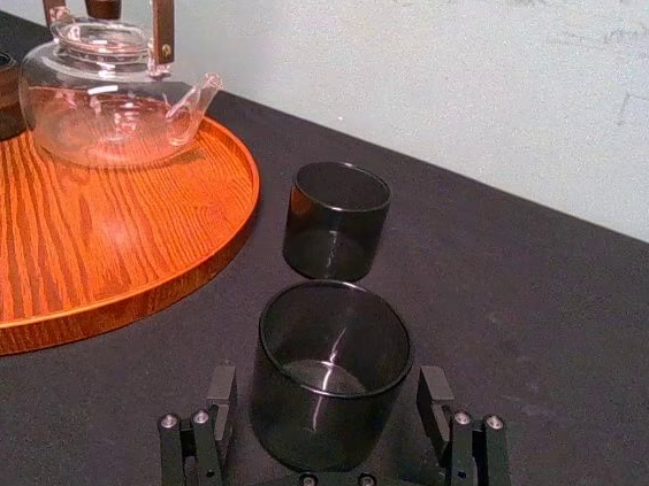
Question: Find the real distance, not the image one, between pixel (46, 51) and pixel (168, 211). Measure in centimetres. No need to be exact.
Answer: I get 16 cm.

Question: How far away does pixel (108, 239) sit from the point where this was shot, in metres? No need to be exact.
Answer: The depth is 0.30 m.

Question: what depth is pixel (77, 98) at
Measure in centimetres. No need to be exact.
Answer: Estimated at 33 cm.

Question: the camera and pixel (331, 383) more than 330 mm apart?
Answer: No.

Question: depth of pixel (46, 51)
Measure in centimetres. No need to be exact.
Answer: It's roughly 35 cm from the lens.

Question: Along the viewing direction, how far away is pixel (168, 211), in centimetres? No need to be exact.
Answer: That's 34 cm.

